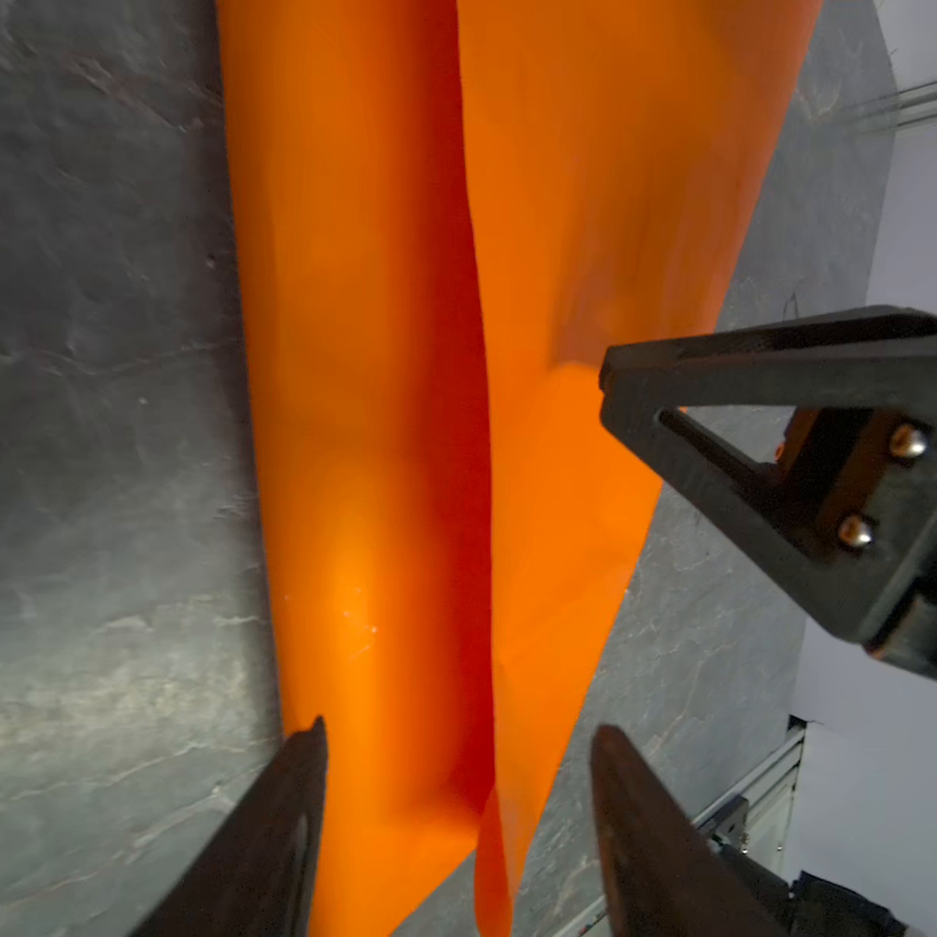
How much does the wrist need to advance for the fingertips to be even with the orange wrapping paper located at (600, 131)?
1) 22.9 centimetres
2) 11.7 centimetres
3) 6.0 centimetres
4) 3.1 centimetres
2)

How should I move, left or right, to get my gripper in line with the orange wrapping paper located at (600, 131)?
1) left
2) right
2)

